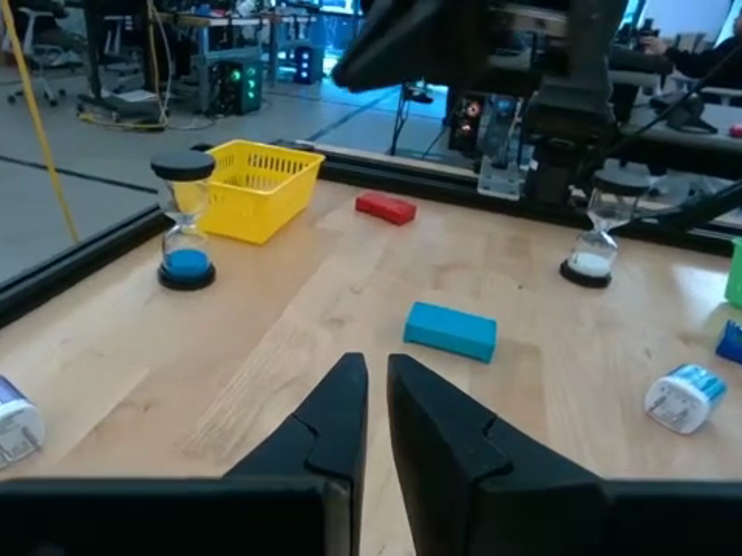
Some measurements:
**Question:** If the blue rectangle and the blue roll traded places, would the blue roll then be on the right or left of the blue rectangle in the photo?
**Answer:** left

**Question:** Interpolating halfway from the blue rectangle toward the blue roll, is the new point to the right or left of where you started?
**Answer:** right

